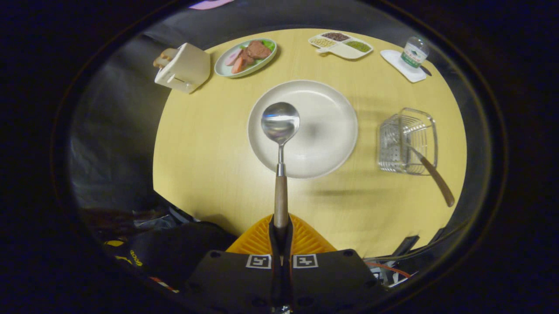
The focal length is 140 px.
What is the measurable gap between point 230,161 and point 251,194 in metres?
0.096

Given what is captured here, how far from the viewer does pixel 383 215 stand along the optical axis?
221mm

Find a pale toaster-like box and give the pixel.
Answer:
[183,67]

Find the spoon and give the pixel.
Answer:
[280,143]

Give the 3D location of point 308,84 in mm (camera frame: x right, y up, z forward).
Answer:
(55, 182, 245)

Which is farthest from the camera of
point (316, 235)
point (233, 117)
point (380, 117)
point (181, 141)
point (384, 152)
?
point (181, 141)

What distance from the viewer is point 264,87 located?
11.52 inches

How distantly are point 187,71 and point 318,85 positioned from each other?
1.219 ft

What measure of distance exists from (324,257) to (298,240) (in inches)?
1.31

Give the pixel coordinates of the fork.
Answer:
(434,174)

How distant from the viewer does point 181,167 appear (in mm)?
351

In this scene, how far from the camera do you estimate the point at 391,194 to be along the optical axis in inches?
8.62

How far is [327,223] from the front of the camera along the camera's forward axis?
252mm

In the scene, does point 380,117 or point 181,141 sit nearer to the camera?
point 380,117

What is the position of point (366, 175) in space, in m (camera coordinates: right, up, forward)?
(0.159, -0.027, 0.235)

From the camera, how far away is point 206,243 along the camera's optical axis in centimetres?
20.3

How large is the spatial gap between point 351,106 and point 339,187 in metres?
0.173

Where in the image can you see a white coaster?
(399,67)

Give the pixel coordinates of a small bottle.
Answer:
(414, 52)

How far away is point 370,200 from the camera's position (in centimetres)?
23.0

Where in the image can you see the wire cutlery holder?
[408, 139]

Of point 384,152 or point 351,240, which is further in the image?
point 351,240

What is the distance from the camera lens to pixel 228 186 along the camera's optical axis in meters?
0.306
